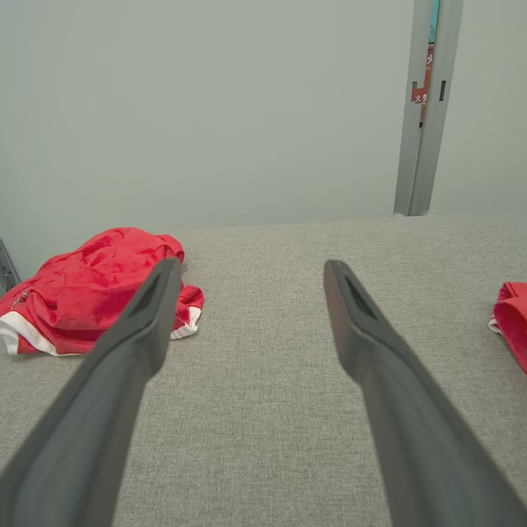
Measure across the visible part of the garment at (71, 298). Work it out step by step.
Real span ≈ 17.2 cm
Edge pixels: (13, 354), (143, 231)
Span in pixels = √((143 - 13)² + (354 - 231)²) = 179 px
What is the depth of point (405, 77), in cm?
64.1
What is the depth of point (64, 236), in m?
0.865
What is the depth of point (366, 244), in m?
0.402
